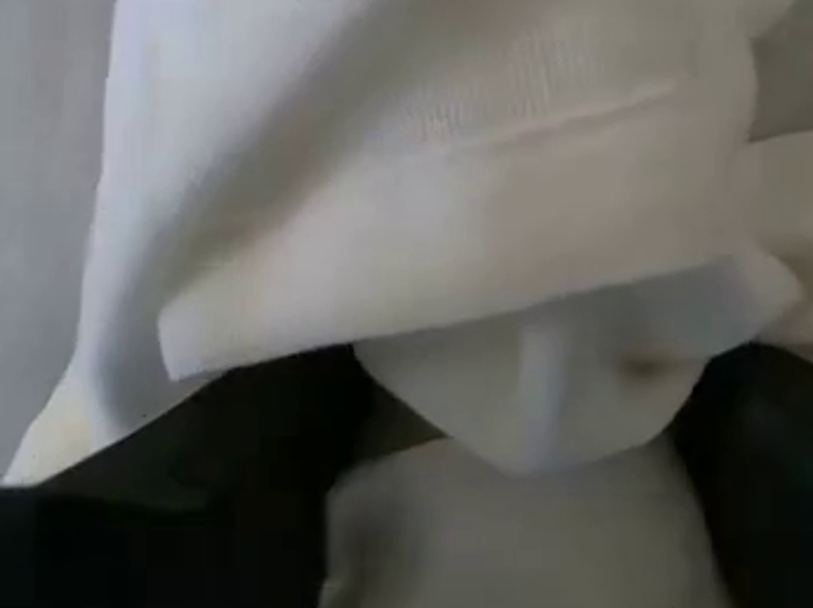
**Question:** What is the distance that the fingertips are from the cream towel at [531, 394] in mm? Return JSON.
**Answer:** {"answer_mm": 34}

